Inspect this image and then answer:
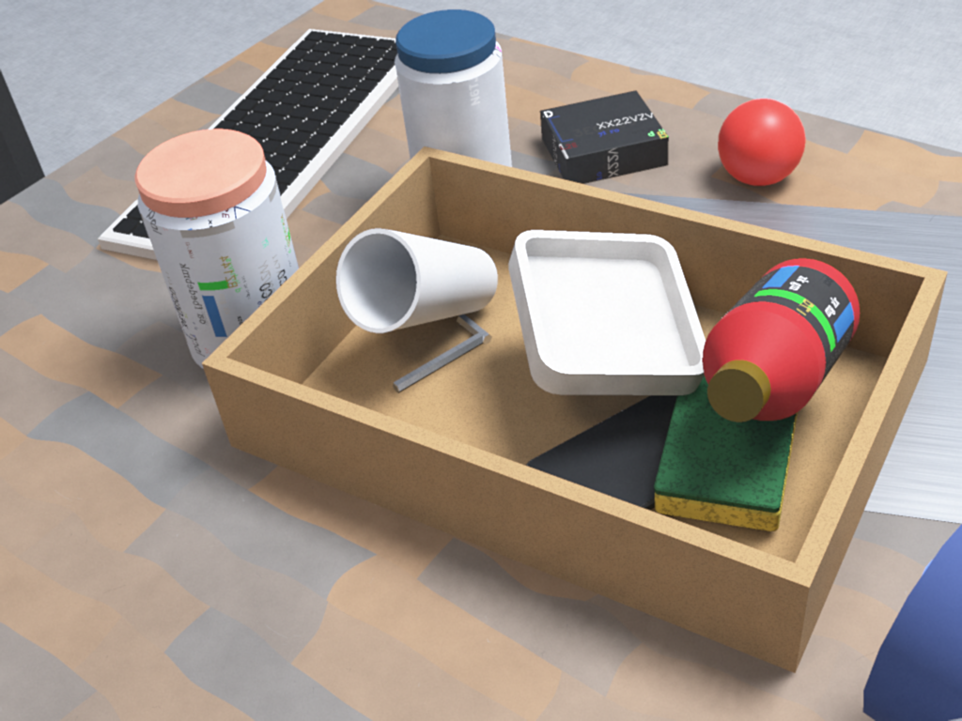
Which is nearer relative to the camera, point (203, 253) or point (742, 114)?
point (203, 253)

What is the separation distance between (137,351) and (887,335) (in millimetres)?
521

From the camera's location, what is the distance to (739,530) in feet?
2.195

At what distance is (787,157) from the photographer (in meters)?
0.878

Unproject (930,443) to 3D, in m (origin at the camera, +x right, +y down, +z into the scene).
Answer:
(0.275, 0.051, 0.707)

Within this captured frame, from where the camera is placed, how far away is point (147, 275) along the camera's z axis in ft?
2.982

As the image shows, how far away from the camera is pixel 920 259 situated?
834 mm

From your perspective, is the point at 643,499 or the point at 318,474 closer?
the point at 643,499

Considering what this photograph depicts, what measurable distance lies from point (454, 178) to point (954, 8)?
226.4cm

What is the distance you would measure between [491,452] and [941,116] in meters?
1.977

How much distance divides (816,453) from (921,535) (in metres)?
0.078

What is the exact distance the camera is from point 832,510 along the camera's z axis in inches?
22.98

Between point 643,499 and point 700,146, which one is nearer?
point 643,499

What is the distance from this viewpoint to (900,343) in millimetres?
667

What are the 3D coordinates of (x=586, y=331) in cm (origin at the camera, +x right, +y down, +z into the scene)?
(6.6, -1.8, 71.9)

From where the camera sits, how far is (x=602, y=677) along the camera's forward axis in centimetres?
61.2

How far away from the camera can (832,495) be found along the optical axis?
591 millimetres
